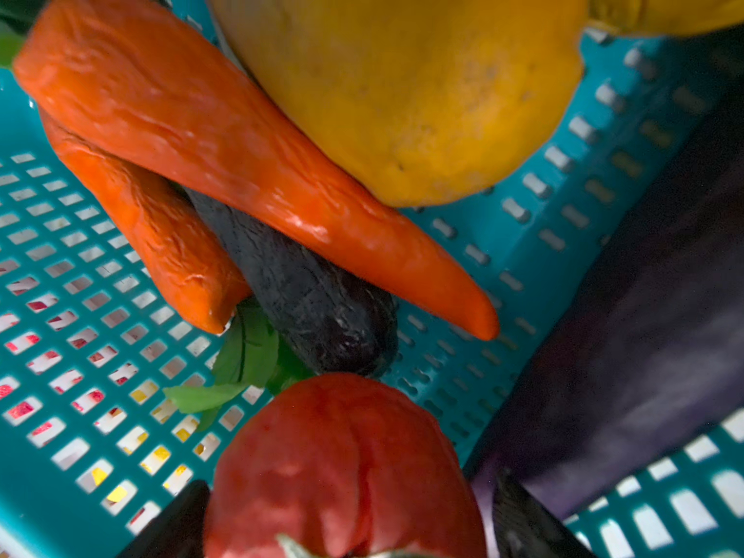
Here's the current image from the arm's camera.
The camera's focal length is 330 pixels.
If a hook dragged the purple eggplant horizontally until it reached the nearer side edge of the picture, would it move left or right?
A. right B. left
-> A
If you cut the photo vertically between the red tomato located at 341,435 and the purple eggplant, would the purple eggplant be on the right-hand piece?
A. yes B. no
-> A
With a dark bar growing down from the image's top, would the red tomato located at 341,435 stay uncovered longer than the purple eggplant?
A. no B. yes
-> B
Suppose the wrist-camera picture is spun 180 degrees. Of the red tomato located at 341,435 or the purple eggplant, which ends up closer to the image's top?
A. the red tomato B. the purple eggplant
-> A
